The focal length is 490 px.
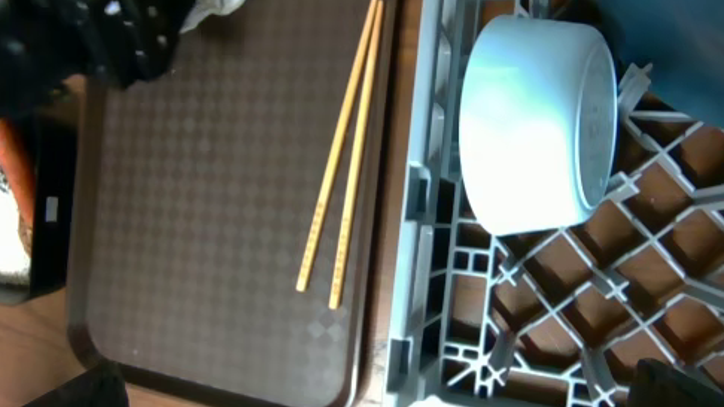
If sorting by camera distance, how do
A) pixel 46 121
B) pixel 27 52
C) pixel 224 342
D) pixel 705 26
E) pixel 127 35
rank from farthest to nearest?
pixel 46 121
pixel 224 342
pixel 127 35
pixel 27 52
pixel 705 26

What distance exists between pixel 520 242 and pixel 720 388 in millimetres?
149

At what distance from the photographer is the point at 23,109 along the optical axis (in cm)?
30.5

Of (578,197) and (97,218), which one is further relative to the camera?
(97,218)

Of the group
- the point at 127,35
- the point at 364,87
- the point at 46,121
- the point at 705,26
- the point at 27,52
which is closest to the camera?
the point at 705,26

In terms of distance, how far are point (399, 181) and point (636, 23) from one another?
0.184 meters

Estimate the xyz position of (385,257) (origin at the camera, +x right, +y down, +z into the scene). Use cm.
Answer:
(1.8, 4.1, 37.0)

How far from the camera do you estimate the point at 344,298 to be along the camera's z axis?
377mm

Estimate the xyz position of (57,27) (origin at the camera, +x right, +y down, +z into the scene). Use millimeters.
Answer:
(-188, -109, 311)

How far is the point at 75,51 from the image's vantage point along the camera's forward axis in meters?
0.322

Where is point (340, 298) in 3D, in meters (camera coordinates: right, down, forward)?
(-0.016, 0.075, 0.377)

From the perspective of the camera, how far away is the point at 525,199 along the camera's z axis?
8.76 inches

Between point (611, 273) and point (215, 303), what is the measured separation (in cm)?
31.3

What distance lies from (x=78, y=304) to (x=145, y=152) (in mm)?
163

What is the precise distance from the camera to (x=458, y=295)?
0.344m

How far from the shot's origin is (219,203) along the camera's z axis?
423mm

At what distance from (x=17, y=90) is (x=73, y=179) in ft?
0.678

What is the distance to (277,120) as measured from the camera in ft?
1.331

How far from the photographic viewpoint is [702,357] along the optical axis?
283 mm

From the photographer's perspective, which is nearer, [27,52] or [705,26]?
[705,26]

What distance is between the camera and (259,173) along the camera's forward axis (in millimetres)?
410

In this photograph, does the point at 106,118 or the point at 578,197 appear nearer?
the point at 578,197

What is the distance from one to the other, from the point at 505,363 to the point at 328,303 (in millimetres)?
155
